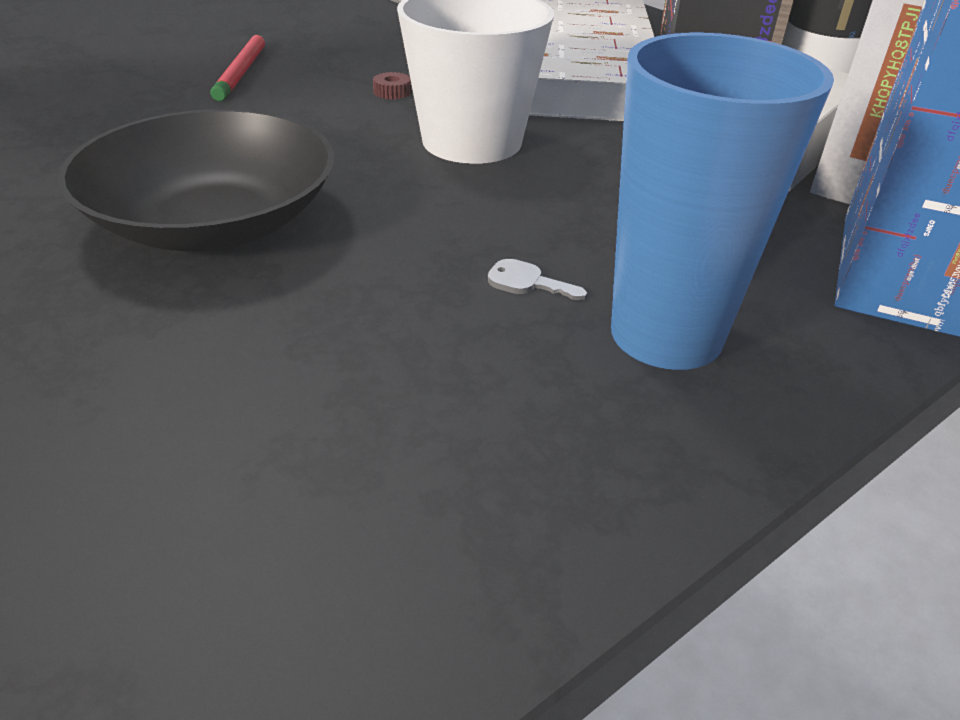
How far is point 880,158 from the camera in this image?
34.5 centimetres

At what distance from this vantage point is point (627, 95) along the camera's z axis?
269 millimetres

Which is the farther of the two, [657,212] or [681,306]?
[681,306]

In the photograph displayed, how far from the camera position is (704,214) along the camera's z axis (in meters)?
0.267

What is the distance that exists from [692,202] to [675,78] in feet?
0.195

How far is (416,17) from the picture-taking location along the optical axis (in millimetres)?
448

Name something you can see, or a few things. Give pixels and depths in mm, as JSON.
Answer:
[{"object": "key", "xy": [528, 280], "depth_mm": 358}]

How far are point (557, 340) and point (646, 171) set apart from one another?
8.6cm

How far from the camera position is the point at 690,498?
0.266 m

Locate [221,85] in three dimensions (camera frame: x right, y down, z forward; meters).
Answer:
(-0.164, -0.175, 0.506)

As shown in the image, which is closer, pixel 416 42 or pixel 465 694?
pixel 465 694

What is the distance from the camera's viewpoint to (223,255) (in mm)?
371

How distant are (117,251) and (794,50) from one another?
29.9cm

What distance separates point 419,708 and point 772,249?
11.20 inches

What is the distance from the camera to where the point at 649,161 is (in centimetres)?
26.6

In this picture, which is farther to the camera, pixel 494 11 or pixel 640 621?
pixel 494 11

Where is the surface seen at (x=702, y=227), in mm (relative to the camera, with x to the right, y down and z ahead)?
(76, -45, 270)

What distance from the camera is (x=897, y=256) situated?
1.086 ft
